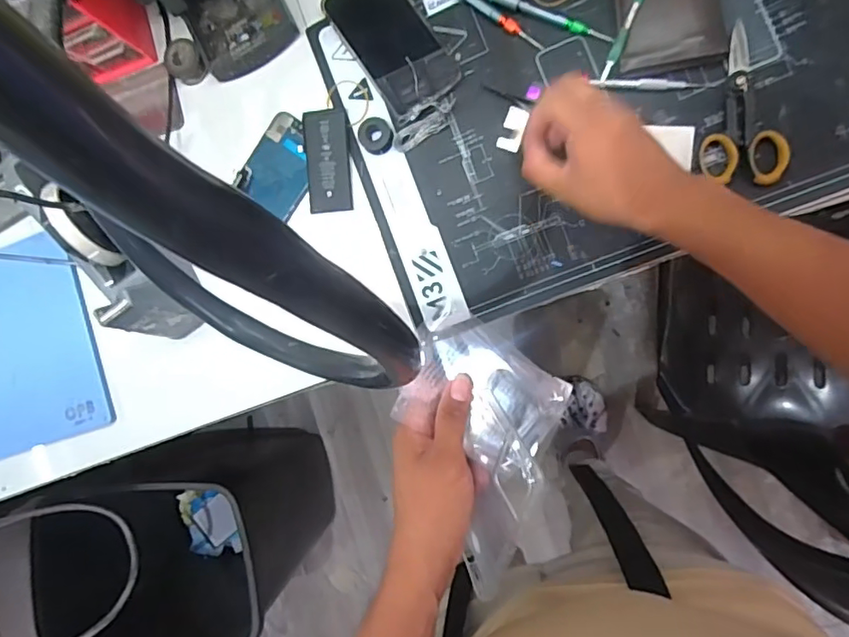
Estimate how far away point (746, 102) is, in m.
0.459
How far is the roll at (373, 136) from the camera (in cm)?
52.5
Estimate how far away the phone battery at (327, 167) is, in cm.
53.9
